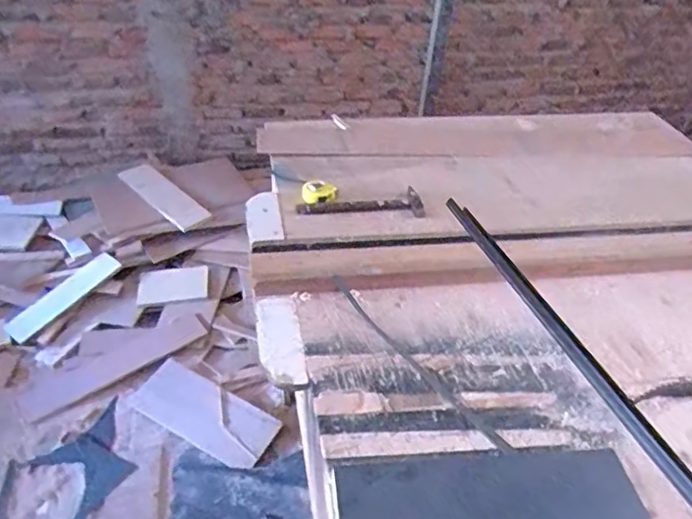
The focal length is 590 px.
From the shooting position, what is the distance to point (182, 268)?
2.252m

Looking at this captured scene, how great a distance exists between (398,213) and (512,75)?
5.268 feet

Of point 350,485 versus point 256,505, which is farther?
point 256,505

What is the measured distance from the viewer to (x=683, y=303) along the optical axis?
1.132 metres

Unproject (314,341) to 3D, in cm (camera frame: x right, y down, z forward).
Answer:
(-5.4, 14.0, 99.2)

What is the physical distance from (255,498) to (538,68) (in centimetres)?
211.1

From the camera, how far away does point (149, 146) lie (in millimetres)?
2537

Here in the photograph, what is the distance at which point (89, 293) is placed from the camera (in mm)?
2131

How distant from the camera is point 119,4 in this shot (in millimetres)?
2113

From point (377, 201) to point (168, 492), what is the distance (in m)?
1.010

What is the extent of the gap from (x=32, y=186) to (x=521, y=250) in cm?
225.8

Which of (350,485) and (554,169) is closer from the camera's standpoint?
(350,485)

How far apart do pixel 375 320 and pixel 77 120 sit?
192.9 cm

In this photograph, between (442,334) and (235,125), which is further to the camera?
(235,125)

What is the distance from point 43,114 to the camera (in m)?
2.291

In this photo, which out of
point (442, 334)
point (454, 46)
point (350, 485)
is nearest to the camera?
point (350, 485)

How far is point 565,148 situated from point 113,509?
1592mm

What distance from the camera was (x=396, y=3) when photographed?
86.65 inches

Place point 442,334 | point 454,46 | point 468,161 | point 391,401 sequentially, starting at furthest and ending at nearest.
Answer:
point 454,46 > point 468,161 > point 442,334 > point 391,401

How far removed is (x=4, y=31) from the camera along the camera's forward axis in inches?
77.58

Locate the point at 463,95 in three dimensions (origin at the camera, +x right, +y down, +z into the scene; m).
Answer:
(0.527, -0.732, 2.619)

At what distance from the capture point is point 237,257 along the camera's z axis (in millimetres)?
2307

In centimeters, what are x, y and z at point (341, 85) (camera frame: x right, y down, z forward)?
(-1.7, -74.9, 251.9)
